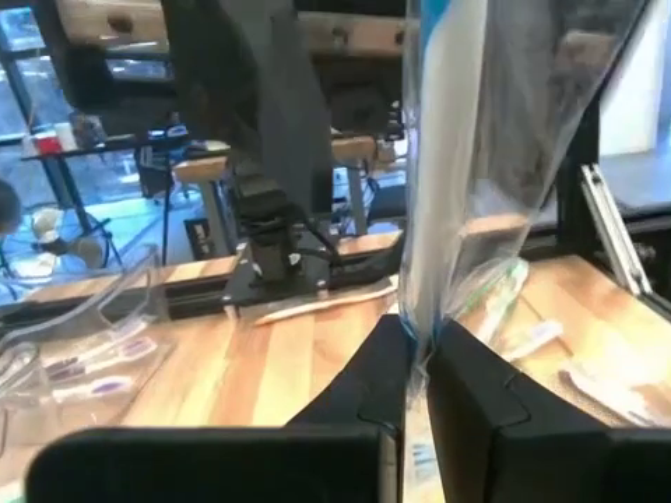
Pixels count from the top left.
Q: Is distance camera to the surface at x=487, y=440 smaller than 4 in?
A: Yes
Q: At what distance from the camera does the surface at x=311, y=246 appear? (in inches) Answer in a sentence.
A: The depth is 22.5 in.
Q: the depth at the surface at x=610, y=351? (in inches) Tell me briefly.
A: Roughly 13.7 in from the viewpoint.
